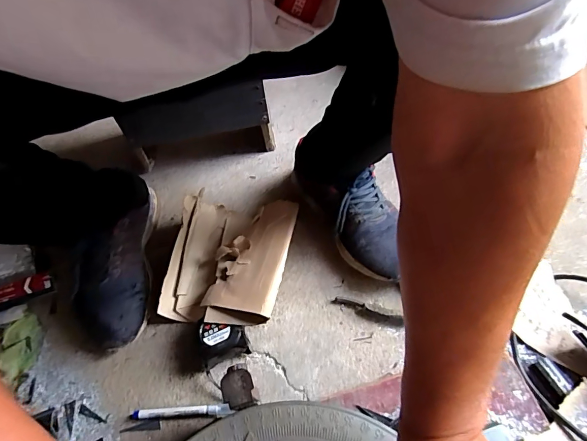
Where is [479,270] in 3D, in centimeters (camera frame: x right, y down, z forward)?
(11.1, 3.0, 23.0)

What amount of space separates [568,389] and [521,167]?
1.300ft

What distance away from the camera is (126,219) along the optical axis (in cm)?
56.4

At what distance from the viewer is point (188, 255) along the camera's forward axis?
59.7 centimetres

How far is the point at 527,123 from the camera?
0.624ft

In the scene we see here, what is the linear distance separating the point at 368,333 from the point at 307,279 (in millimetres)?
121

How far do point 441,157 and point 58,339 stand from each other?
1.953ft

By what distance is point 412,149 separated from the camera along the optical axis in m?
0.235

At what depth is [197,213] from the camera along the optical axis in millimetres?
632

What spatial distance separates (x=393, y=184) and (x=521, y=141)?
48.4cm

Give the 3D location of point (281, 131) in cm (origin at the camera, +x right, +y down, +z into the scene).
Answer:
(-2.4, -18.0, 78.0)

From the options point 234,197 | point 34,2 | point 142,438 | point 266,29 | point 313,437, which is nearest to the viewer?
point 34,2

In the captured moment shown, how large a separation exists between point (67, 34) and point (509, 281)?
0.965 ft

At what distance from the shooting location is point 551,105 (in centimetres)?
18.3

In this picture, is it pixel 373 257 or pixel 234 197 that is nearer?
pixel 373 257

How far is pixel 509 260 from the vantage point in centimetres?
22.1

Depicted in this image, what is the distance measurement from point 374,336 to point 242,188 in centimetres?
34.8

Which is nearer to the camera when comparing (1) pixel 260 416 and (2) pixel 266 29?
(2) pixel 266 29

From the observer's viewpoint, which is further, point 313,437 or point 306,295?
point 306,295

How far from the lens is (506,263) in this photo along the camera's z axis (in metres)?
0.223

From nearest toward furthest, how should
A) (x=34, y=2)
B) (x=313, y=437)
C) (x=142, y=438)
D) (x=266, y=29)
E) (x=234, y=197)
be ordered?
(x=34, y=2), (x=266, y=29), (x=313, y=437), (x=142, y=438), (x=234, y=197)

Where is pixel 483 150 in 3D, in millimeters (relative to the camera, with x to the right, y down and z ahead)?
(102, -37, 206)

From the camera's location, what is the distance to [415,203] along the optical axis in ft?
0.814
